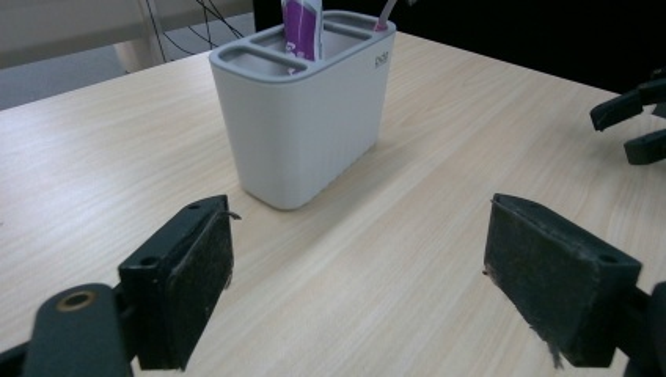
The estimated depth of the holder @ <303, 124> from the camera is 22.1 cm.
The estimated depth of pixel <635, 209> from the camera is 28.9 cm.
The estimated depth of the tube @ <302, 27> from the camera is 25.6 cm.
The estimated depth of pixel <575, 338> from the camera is 6.8 cm.
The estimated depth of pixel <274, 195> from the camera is 26.1 cm.
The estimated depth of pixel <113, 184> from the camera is 29.2 cm.
